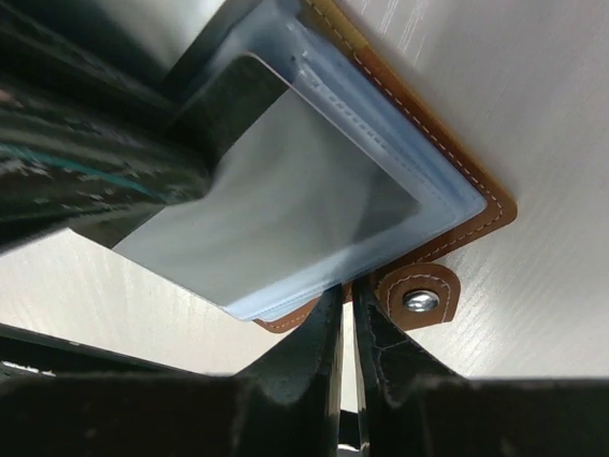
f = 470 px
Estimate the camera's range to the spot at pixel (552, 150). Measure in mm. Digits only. 100
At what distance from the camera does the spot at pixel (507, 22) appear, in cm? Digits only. 8.5
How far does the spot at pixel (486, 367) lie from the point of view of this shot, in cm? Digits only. 17.0
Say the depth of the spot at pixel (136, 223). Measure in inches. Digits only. 5.1
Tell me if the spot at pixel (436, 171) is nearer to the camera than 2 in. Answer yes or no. No
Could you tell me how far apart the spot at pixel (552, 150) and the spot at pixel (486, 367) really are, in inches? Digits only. 3.9
